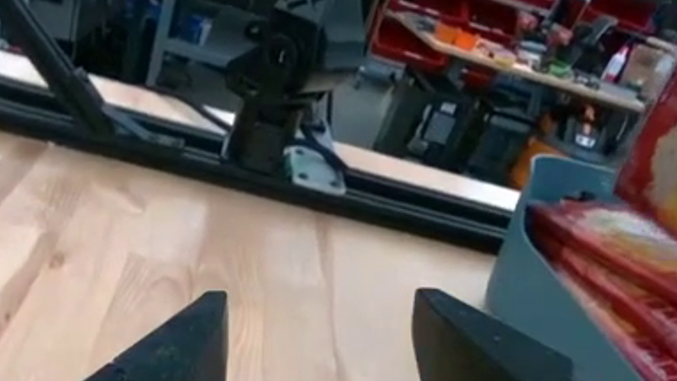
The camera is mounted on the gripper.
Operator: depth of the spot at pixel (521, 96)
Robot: About 309.9cm from the camera.
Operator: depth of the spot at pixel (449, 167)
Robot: About 278.6cm from the camera.
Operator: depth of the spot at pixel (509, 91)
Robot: About 308.6cm from the camera.
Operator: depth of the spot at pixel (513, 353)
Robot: About 7.9cm from the camera.
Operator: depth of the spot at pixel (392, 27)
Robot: About 350.4cm from the camera.
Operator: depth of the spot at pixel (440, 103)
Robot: About 269.7cm from the camera.
